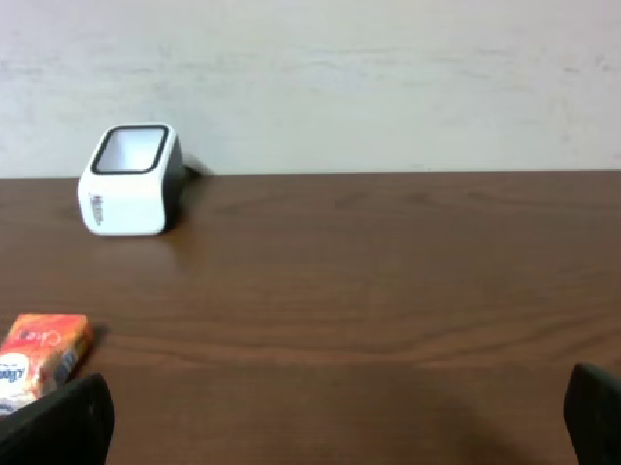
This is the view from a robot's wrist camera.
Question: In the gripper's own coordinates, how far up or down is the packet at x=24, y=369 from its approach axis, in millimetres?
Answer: down by 113

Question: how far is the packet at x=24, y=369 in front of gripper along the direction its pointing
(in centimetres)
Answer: 14.8

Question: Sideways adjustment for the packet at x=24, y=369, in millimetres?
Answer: left by 191

